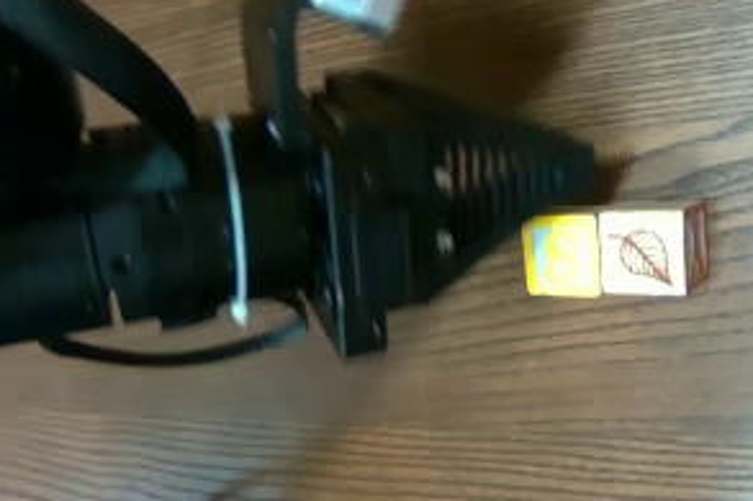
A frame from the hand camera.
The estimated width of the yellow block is 0.027 m.
